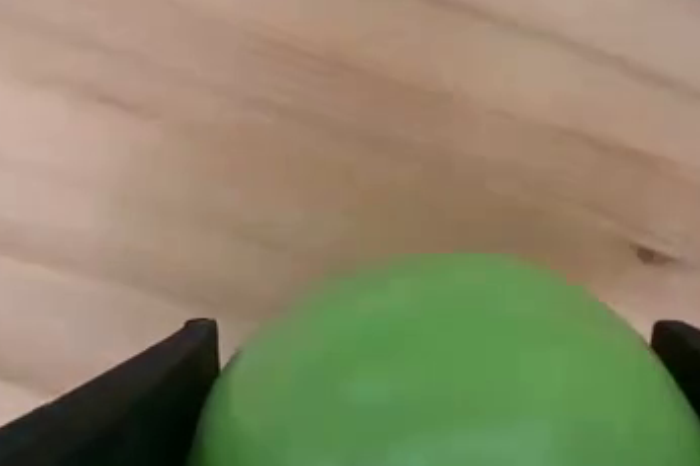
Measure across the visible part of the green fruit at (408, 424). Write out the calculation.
Actual size ≈ 6.1 cm
Edge pixels: (203, 424), (698, 424)
Size in the image = 698 - 203 = 495 px
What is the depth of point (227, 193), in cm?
12.5
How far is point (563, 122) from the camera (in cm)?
12.5
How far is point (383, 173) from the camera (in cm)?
12.6
